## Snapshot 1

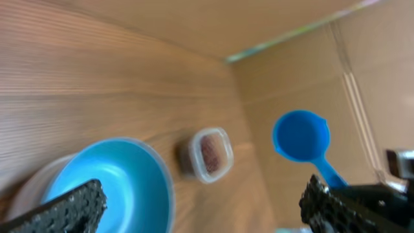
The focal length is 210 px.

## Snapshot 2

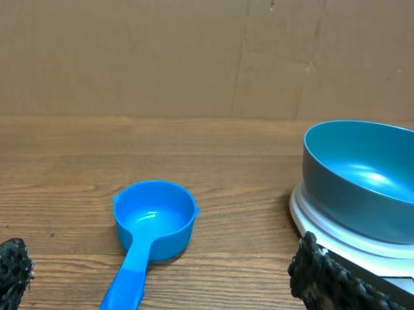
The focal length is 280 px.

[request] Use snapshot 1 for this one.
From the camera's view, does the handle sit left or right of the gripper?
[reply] Right
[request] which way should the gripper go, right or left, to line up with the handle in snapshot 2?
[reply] Left
